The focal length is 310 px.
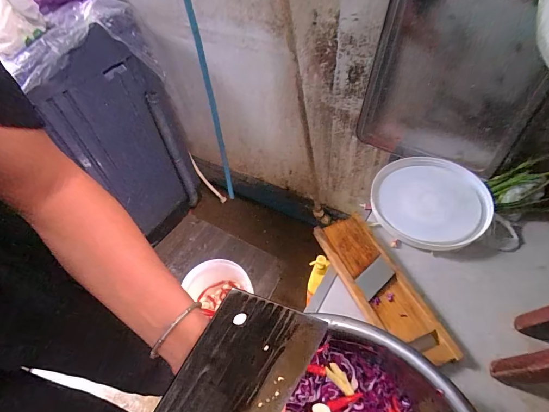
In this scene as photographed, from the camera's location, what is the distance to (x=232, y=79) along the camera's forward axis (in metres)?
1.005

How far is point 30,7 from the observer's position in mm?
758

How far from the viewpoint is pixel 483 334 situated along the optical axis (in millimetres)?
540

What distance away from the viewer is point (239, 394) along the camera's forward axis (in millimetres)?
230

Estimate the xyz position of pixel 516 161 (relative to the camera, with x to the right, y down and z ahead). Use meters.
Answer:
(0.508, -0.093, 0.648)

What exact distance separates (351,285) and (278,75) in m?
0.612

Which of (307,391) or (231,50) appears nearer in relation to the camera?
(307,391)

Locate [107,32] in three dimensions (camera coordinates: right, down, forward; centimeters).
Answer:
(-45.0, -46.6, 83.2)

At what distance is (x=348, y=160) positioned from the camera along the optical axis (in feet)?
3.141

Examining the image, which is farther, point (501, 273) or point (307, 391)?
point (501, 273)

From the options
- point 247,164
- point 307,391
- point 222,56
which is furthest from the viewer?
point 247,164

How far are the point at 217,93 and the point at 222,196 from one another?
1.690 ft

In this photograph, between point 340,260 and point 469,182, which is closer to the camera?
point 340,260

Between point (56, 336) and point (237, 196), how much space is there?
1007 millimetres

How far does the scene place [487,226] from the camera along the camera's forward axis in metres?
0.604

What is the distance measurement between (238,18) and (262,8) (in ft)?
0.302

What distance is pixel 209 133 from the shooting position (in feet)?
4.100

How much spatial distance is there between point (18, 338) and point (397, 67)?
871 millimetres

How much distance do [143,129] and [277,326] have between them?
1.003 metres

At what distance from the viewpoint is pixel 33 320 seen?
0.466m

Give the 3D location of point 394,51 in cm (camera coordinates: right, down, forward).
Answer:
(26.8, -34.4, 69.0)

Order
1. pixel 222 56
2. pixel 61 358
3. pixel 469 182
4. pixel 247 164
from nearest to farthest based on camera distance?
pixel 61 358 → pixel 469 182 → pixel 222 56 → pixel 247 164

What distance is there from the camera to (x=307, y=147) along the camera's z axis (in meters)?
1.021
